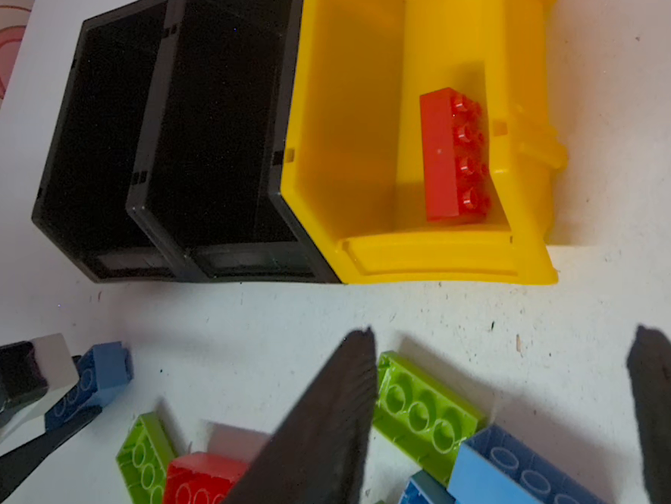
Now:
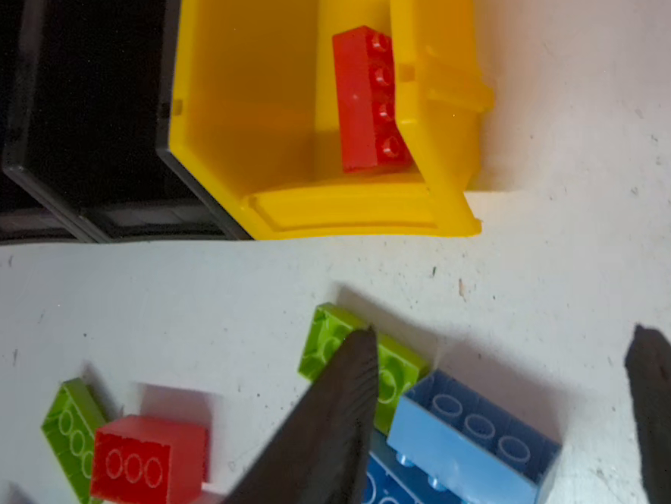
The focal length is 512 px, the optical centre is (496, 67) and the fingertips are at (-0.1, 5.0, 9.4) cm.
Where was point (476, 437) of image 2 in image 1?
[533, 491]
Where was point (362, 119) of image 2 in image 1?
[446, 172]
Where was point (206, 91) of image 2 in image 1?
[313, 142]
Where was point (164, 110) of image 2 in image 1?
[278, 157]
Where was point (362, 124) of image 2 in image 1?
[445, 177]
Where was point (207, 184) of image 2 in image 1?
[308, 227]
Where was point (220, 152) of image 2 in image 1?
[322, 197]
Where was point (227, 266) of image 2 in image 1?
[298, 311]
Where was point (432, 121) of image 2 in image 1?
[521, 172]
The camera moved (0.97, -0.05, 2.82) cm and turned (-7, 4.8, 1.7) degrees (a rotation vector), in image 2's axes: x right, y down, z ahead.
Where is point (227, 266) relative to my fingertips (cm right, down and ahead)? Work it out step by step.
In image 1: (298, 311)
Lens distortion: small
With the camera's turn undone = (298, 311) rotated by (7, -4.8, -1.7) degrees = (265, 251)
Disparity in x = 265 − 227 = 38 px
Pixels from centre = 265 − 496 = -231 px
Depth = (focal length × move right − pixels from centre × move ahead) ÷ disparity = (512 × 0.97 − (-231) × 2.82) ÷ 38 = (496.64 − (-651.42)) ÷ 38 = 1148.06 ÷ 38 = 30.2 cm
Right of the camera ≈ -15.7 cm
Down from the camera ≈ 11.1 cm
From the fingertips = (right, down, depth) − fingertips = (-15.7, 11.1, 30.2) − (-0.1, 5.0, 9.4) = (-15.6, 6.1, 20.8) cm
Between the fingers? no
